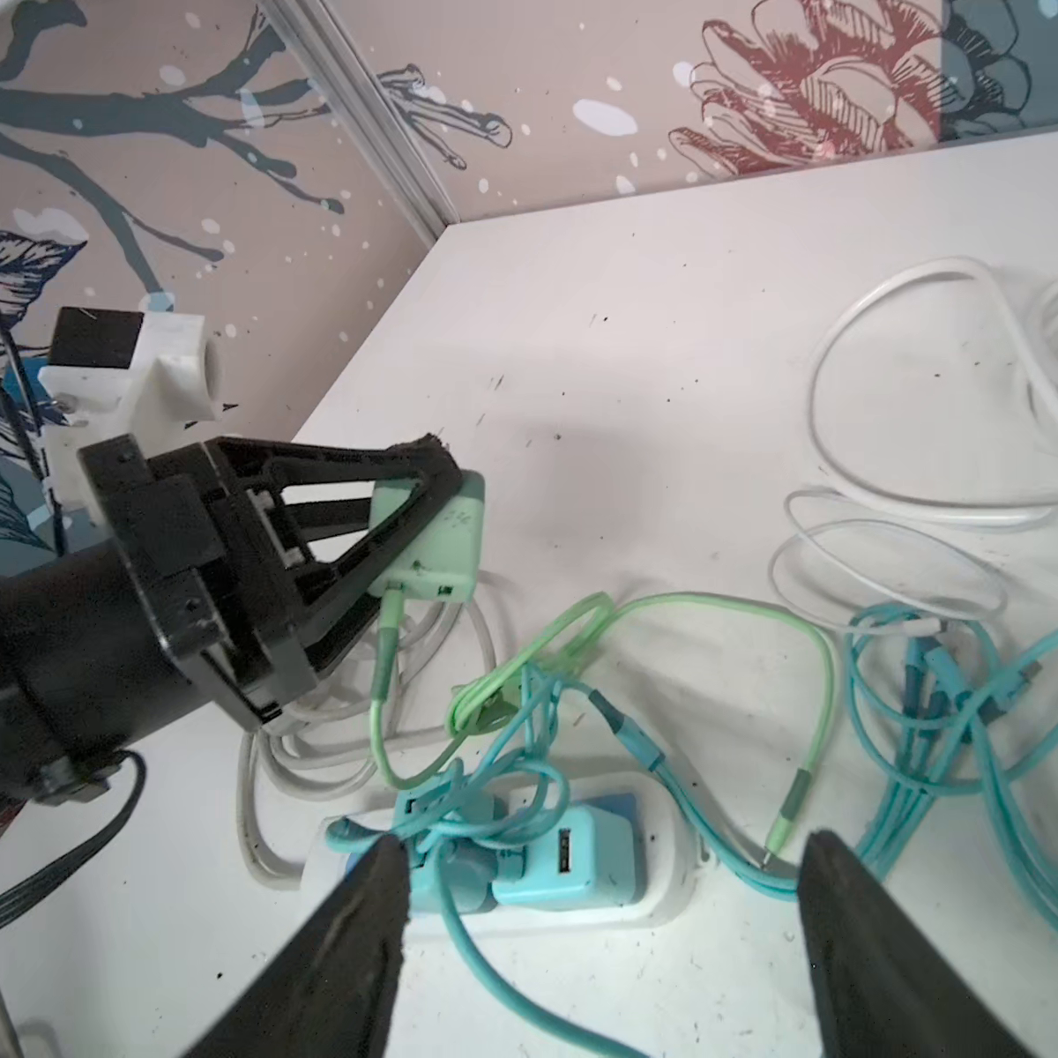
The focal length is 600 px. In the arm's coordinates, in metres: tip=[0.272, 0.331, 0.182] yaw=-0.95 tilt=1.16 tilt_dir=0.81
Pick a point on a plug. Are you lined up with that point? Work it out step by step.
Plug: at (577, 861)
Spot straight below the gripper: (787, 943)
Error right in the picture ~ -0.052 m
Error up in the picture ~ 0.018 m
Picture right, in the arm's axes = (cos(yaw), sin(yaw)) = (cos(-0.95), sin(-0.95)) = (0.582, -0.813)
Picture up, in the arm's axes = (-sin(yaw), cos(yaw)) = (0.813, 0.582)
Move = error right * picture right + error up * picture up = -0.052 * (0.582, -0.813) + 0.018 * (0.813, 0.582) = (-0.016, 0.053) m
Goal = tip + move = (0.272, 0.331) + (-0.016, 0.053) = (0.256, 0.384) m
Distance to move = sqrt((-0.016)**2 + 0.053**2) = 0.055 m
Lined up (within 0.02 m)? 0.055 >= 0.02, so no
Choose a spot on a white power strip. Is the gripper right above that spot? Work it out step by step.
White power strip: at (630, 795)
Spot straight below the gripper: (787, 943)
Error right in the picture ~ -0.048 m
Error up in the picture ~ 0.047 m
Picture right, in the arm's axes = (cos(yaw), sin(yaw)) = (cos(-0.95), sin(-0.95)) = (0.582, -0.813)
Picture up, in the arm's axes = (-sin(yaw), cos(yaw)) = (0.813, 0.582)
Move = error right * picture right + error up * picture up = -0.048 * (0.582, -0.813) + 0.047 * (0.813, 0.582) = (0.010, 0.066) m
Goal = tip + move = (0.272, 0.331) + (0.010, 0.066) = (0.282, 0.397) m
Distance to move = sqrt(0.010**2 + 0.066**2) = 0.067 m
Lined up (within 0.02 m)? 0.067 >= 0.02, so no
